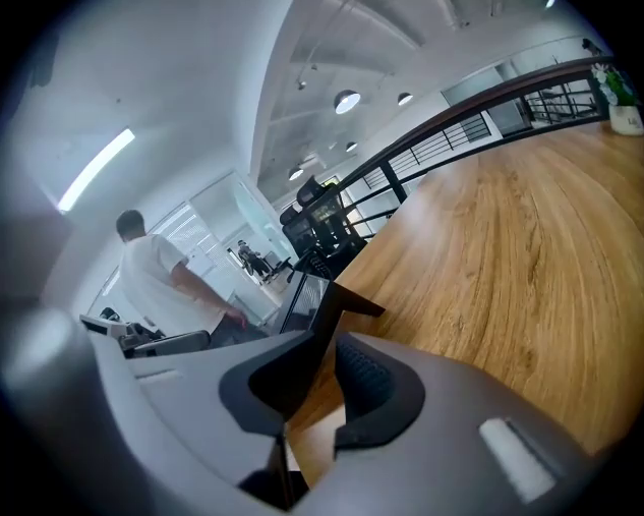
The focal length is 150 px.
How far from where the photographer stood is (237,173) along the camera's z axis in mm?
2224

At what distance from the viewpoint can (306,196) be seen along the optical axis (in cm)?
130.6

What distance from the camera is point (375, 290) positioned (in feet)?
0.815

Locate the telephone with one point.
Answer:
(308,296)

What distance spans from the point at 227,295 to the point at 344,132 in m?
6.154

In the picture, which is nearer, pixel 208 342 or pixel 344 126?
pixel 208 342

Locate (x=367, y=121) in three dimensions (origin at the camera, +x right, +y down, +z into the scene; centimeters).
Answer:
(156.2, -476.9, 417.8)

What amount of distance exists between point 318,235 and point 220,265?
5.577ft

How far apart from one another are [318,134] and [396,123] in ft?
8.310

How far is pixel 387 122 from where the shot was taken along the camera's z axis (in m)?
3.748

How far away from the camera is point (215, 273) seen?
2082 millimetres

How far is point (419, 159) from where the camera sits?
13.447 feet

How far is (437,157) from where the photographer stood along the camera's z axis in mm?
3486

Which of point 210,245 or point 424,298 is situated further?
point 210,245

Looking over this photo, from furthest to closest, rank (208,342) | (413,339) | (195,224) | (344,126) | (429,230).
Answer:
1. (344,126)
2. (195,224)
3. (429,230)
4. (208,342)
5. (413,339)

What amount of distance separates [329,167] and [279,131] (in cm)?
213.3

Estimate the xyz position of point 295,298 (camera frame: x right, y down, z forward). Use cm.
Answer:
(-3.8, 5.8, 21.4)

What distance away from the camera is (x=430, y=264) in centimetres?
20.7
